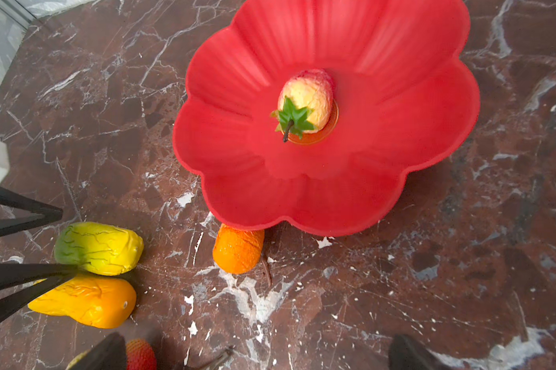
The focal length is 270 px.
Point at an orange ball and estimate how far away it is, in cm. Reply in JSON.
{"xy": [237, 253], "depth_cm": 21.2}
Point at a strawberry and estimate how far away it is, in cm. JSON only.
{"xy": [142, 361], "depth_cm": 23.1}
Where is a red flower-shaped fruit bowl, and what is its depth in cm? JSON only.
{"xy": [361, 25], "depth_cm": 26.0}
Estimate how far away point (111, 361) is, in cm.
8.5
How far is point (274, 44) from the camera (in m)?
0.30
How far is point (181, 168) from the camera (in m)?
0.32
